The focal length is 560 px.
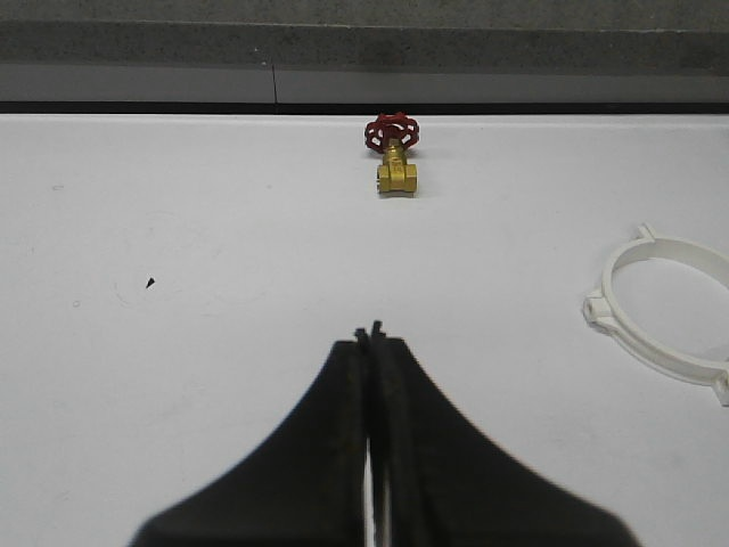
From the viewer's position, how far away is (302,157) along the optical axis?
0.536 meters

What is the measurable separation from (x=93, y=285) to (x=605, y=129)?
50.6cm

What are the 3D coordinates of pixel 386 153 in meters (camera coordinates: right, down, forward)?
(0.019, -0.086, 0.507)

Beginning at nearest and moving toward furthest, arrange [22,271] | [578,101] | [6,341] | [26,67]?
[6,341], [22,271], [26,67], [578,101]

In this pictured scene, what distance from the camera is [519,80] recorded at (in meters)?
0.581

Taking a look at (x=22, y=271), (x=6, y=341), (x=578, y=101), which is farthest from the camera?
(x=578, y=101)

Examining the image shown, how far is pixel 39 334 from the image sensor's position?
38.8cm

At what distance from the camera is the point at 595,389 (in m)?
0.373

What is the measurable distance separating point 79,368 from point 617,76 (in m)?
0.559

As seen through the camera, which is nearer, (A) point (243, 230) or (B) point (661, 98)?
(A) point (243, 230)

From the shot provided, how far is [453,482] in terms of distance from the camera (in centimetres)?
6.8

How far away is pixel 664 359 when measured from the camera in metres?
0.378

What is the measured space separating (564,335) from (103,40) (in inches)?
18.63

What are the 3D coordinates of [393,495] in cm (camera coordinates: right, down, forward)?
(0.4, 3.2, 7.4)

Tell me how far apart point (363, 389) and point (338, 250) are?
14.01 inches

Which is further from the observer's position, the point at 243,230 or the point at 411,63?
the point at 411,63

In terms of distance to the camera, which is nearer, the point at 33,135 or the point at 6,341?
the point at 6,341

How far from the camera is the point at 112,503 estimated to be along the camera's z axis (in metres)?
0.313

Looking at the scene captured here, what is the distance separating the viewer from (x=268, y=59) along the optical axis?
1.768 feet

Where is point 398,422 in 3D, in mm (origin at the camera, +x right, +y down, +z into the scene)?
(5, 26, 85)

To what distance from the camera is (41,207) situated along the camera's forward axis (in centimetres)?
47.6

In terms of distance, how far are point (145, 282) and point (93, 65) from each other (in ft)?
0.824

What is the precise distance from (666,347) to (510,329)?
0.101 metres
